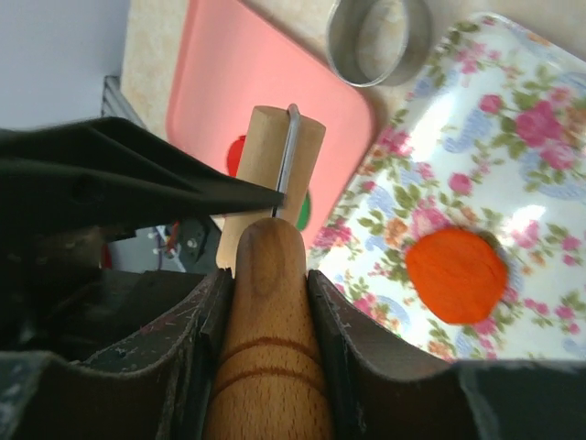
Question: Distance from the spot at [463, 317] to the spot at [34, 45]? Report lengths in centimeters.
Answer: 71.9 cm

Question: What is the distance between the camera and the spot at [34, 45]? Report lengths in centimeters.
Answer: 61.5 cm

Question: Along the viewing direction, how far away is the spot at [103, 347]? Report lengths in centimeters.
Answer: 13.3 cm

Question: What's the distance from my viewpoint to the spot at [84, 408]? Report lengths in centimeters.
Answer: 3.1 cm

